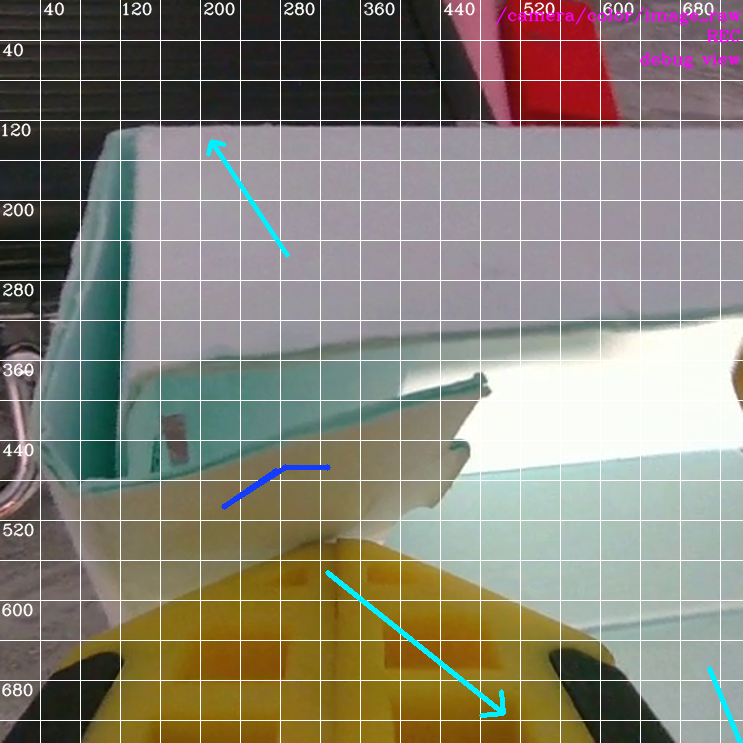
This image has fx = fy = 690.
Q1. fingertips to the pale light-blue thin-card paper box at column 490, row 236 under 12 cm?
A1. Yes

